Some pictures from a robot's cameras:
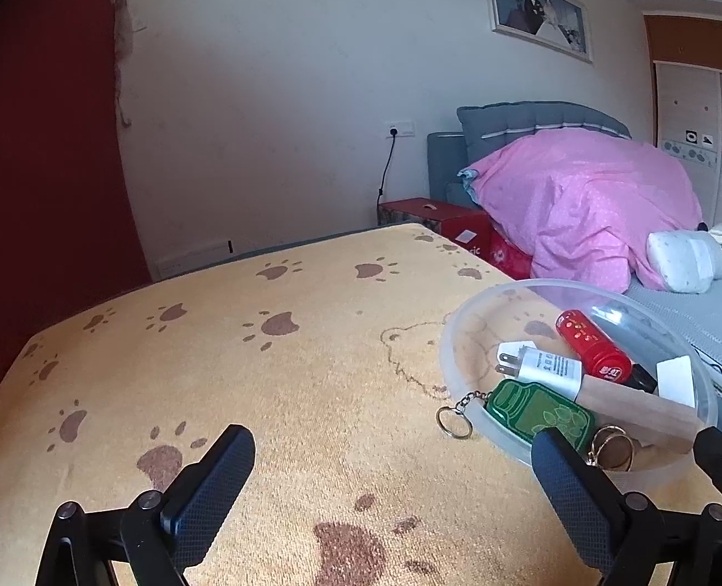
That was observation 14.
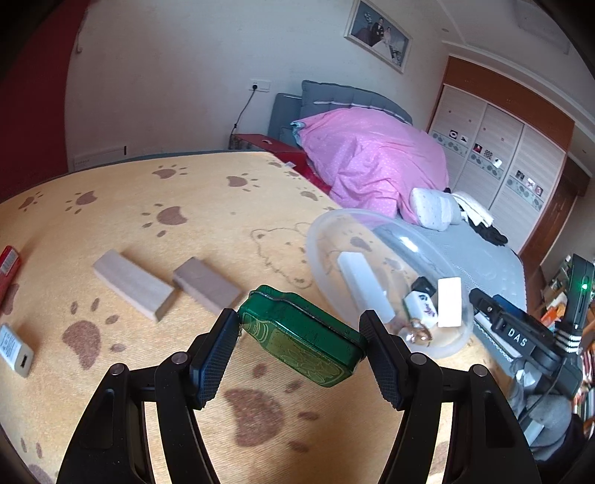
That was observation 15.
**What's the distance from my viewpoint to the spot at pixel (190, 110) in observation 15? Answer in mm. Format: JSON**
{"value_mm": 1207}

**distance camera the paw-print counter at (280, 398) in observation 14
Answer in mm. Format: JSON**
{"value_mm": 246}

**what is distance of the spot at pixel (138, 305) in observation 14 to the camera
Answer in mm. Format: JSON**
{"value_mm": 423}

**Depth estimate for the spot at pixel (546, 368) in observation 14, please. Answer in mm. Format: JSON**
{"value_mm": 190}

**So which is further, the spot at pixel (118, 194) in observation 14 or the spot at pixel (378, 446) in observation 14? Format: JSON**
{"value": "spot at pixel (118, 194) in observation 14"}

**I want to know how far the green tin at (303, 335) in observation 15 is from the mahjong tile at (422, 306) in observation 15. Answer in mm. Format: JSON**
{"value_mm": 174}

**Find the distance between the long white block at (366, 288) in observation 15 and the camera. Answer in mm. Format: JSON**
{"value_mm": 225}

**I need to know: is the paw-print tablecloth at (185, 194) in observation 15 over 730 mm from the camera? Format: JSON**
{"value": false}

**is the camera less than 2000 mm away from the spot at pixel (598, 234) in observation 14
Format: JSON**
{"value": true}

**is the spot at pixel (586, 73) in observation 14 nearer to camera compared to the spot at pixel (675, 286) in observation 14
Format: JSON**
{"value": false}

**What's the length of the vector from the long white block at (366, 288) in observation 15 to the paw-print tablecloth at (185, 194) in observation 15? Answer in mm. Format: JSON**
{"value_mm": 271}

